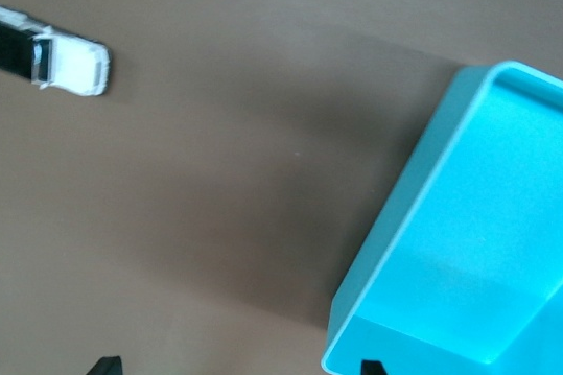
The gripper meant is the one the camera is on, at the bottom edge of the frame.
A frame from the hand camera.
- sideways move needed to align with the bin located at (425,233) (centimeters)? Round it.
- right by 18 centimeters
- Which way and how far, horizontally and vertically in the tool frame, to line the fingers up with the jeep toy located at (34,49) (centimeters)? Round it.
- left by 20 centimeters; up by 19 centimeters
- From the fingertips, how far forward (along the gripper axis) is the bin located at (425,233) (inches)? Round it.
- roughly 11 inches
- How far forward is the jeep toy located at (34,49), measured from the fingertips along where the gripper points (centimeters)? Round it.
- roughly 23 centimeters
